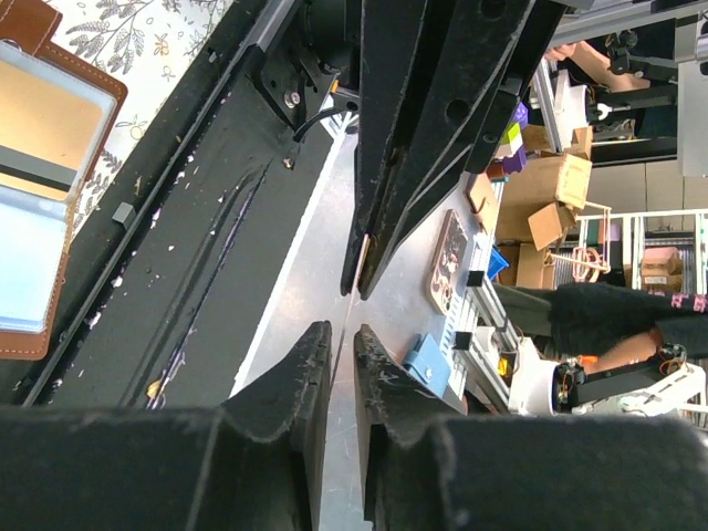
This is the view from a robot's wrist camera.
The distance of the surface at (554,426) from the surface at (689,260) is about 4.5 metres.
The camera sees the surface at (605,63) at a depth of 1.2 metres.
Comparing the surface at (180,336) with the surface at (566,210), the nearer to the camera is the surface at (180,336).
Measured from the camera, the surface at (666,239) is 3.9 metres away.
The surface at (561,138) has a depth from the camera of 1.3 metres.
Between the surface at (554,426) and the surface at (689,260), the one more in the foreground is the surface at (554,426).
